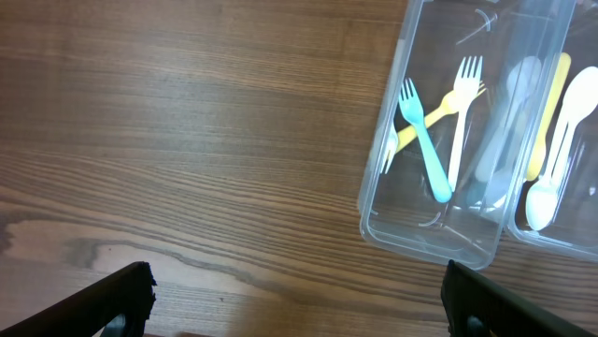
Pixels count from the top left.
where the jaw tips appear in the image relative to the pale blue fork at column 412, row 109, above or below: below
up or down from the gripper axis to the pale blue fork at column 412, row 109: down
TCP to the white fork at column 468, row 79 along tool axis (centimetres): 32.2
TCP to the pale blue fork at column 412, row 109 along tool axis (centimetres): 30.9
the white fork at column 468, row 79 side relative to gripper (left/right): right
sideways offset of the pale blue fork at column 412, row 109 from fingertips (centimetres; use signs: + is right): 14.3
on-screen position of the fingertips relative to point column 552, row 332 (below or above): above
